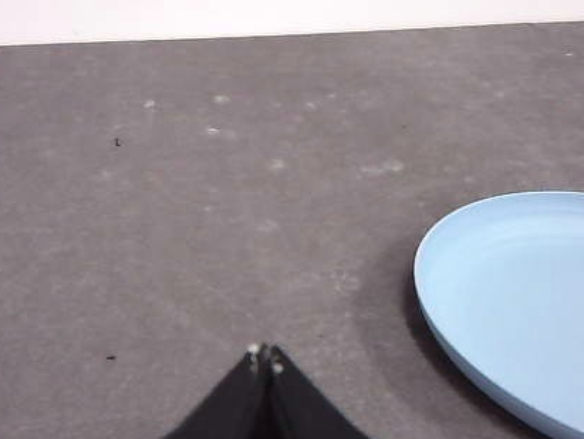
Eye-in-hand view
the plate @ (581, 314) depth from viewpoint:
325 mm
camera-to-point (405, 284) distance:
349 mm
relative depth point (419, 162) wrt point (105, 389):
206 mm
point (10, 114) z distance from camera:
529 mm
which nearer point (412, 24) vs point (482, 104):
point (482, 104)
